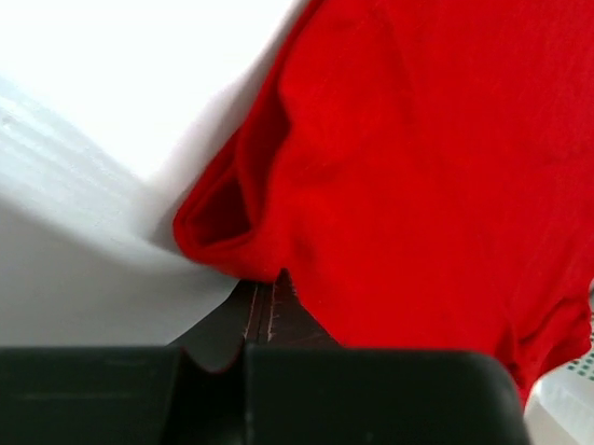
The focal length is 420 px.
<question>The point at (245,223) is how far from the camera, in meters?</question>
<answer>about 0.132 m</answer>
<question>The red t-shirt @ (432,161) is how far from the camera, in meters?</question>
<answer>about 0.191 m</answer>
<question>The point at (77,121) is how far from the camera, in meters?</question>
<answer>about 0.092 m</answer>
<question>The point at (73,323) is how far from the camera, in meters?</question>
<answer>about 0.111 m</answer>
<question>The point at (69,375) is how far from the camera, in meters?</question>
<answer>about 0.032 m</answer>
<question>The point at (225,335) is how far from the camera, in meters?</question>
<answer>about 0.084 m</answer>
